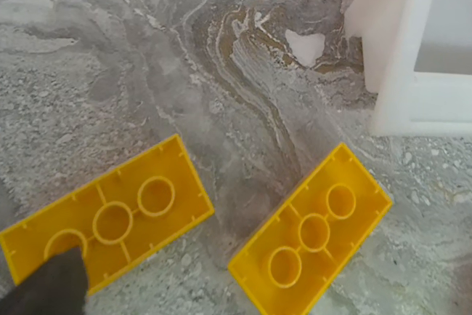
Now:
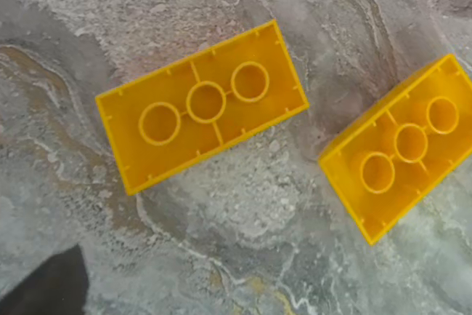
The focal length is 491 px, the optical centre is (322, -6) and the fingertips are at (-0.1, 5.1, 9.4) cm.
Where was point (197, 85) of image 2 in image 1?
[104, 207]
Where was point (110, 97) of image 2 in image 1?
[13, 232]
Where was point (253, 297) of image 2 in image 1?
out of view
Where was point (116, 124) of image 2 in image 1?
[20, 259]
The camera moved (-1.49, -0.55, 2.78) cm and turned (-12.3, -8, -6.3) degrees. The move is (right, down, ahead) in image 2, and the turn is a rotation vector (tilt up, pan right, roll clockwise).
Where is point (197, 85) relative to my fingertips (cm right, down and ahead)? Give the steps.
Match in image 1: (104, 207)
Lens distortion: small, but non-square pixels can throw off triangulation
Depth ~ 16.9 cm
Right of the camera ~ -4.3 cm
Down from the camera ~ 2.9 cm
From the fingertips = (right, down, depth) - fingertips = (-4.3, 2.9, 16.9) - (-0.1, 5.1, 9.4) = (-4.2, -2.2, 7.5) cm
Between the fingers? no
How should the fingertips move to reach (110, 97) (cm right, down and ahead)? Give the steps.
Match in image 1: (13, 232)
Lens distortion: small, but non-square pixels can throw off triangulation
Depth ~ 16.2 cm
Right of the camera ~ -7.0 cm
Down from the camera ~ 3.2 cm
From the fingertips = (right, down, depth) - fingertips = (-7.0, 3.2, 16.2) - (-0.1, 5.1, 9.4) = (-6.9, -1.9, 6.8) cm
Between the fingers? no
